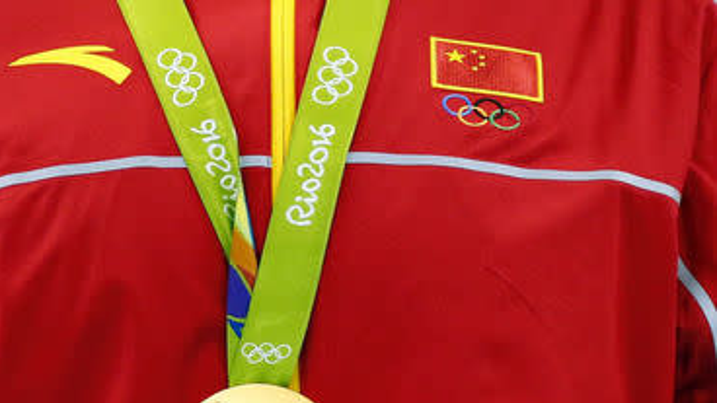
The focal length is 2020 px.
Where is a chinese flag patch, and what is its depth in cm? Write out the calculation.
Pixel: (486, 69)
Edges: (431, 59), (542, 78)
Span in pixels = √((542 - 431)² + (78 - 59)²) = 113 px
True span ≈ 5.7 cm
Distance from the camera = focal length · true span / span in pixels = 2020 · 5.7 / 113 = 101.9 cm
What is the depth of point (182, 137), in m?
0.98
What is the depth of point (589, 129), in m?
1.03
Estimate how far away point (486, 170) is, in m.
1.00
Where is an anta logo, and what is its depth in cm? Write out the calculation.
Pixel: (80, 61)
Edges: (8, 65), (131, 71)
Span in pixels = √((131 - 8)² + (71 - 65)²) = 123 px
True span ≈ 6.1 cm
Distance from the camera = focal length · true span / span in pixels = 2020 · 6.1 / 123 = 100.2 cm
